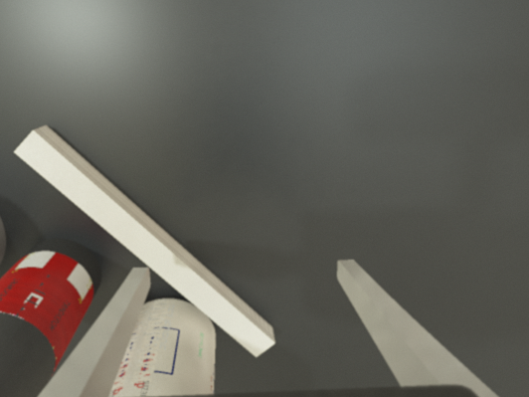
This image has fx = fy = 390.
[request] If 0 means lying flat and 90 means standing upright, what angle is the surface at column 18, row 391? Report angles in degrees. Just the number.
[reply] 69
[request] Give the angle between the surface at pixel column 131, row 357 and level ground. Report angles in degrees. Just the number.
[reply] 90
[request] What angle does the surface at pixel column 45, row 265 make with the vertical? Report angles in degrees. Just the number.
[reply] 0
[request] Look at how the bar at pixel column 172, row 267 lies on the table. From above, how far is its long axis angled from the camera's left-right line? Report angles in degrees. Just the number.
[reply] 48
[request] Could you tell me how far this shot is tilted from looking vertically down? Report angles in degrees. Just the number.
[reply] 21
